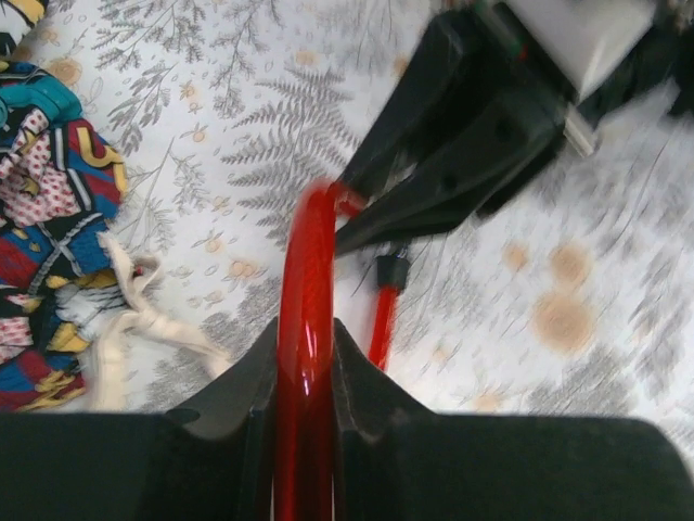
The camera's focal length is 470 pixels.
What's the distance from my viewpoint to the surface at x=260, y=484?
Options: 0.068m | 0.023m | 0.119m | 0.039m
Answer:
0.068m
Estimate the real-world distance between the surface at x=681, y=63 and the surface at x=42, y=391.
Options: 0.362m | 0.223m
Answer:
0.362m
is the surface at x=356, y=383 more distant from the lens than the surface at x=42, y=391
Options: No | Yes
Answer:
No
Range to the surface at x=681, y=63?
Options: 0.119m | 0.230m | 0.444m
Answer:
0.230m
What depth does the camera see the surface at x=691, y=178 at?
Options: 0.373m | 0.184m
Answer:
0.373m
What's the depth to the surface at x=394, y=55?
Options: 0.383m | 0.737m
Answer:
0.383m
Give me the depth of the surface at x=547, y=452.
Options: 0.015m | 0.033m
Answer:
0.033m
Tell me the distance between the surface at x=691, y=178 and the surface at x=394, y=55.
Options: 0.148m | 0.248m
Answer:
0.248m
